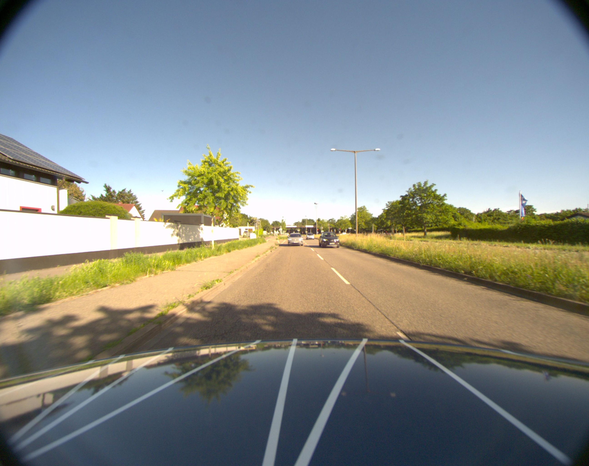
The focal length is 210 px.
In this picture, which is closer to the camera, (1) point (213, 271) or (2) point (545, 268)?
(2) point (545, 268)

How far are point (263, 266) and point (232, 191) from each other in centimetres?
529

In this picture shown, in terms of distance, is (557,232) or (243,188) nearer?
(243,188)

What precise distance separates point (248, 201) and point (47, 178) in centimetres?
1157

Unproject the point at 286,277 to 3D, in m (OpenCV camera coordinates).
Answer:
(-0.36, 1.61, 7.87)

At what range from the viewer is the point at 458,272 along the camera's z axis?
7189 mm

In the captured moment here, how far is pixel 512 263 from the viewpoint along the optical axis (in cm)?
601

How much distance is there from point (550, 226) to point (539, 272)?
2801cm

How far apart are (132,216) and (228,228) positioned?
48.4 feet

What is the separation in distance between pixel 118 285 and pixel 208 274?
2666mm

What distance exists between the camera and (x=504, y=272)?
5911mm

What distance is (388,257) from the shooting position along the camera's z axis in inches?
481

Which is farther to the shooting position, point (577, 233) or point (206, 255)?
point (577, 233)

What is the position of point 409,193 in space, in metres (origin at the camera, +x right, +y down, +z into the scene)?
(24.10, -8.87, 43.71)

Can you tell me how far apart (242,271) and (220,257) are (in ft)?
14.6

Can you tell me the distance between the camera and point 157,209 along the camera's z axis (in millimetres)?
75150

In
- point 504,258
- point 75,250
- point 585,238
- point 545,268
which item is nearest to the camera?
point 545,268

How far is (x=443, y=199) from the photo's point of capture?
4335 cm

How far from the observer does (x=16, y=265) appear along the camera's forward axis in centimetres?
647

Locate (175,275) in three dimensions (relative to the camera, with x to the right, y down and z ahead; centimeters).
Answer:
(-445, 148, 764)

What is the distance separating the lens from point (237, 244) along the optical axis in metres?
17.6

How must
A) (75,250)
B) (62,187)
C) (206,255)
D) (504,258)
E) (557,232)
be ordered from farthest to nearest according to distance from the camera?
(557,232) > (62,187) > (206,255) > (75,250) > (504,258)

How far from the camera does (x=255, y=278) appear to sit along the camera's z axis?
26.0ft
